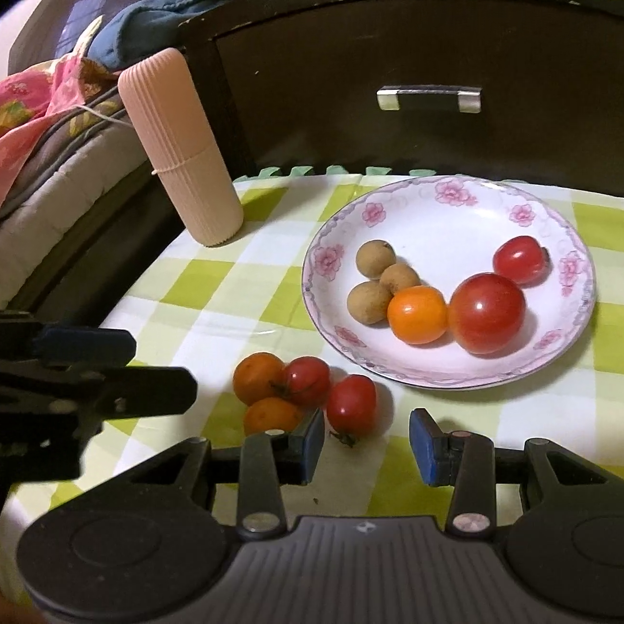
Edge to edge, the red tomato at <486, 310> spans 0.038 m.
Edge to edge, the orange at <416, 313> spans 0.032 m.
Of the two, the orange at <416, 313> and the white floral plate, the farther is the white floral plate.
